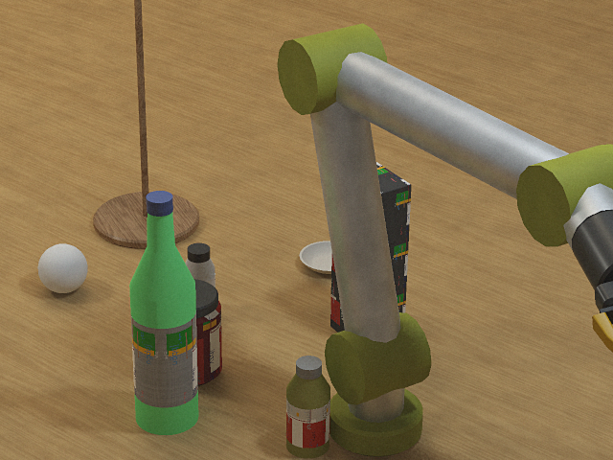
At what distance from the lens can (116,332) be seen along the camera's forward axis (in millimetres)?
2187

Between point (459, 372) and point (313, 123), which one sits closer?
point (313, 123)

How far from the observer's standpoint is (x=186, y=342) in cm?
194.1

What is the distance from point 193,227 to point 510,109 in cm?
66.6

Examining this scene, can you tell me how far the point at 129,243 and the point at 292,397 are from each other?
537mm

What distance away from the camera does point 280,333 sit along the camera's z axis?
2.188 metres

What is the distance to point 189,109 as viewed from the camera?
2.785 metres

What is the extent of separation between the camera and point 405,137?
5.897 feet

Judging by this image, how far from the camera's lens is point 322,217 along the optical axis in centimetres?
246.7

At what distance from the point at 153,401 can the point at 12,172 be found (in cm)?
73.1

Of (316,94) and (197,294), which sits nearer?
(316,94)

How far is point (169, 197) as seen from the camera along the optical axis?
6.152ft

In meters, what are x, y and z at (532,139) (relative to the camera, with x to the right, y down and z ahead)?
(0.232, -0.093, 1.720)

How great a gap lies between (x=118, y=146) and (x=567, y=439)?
0.984m

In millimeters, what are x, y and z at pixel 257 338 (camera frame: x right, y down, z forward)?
(-64, 141, 2177)

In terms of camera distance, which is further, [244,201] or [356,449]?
[244,201]

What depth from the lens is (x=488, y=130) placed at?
1.733 meters
